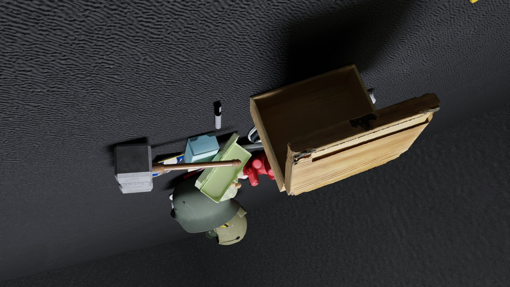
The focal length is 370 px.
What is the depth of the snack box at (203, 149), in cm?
105.7
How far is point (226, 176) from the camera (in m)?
1.02
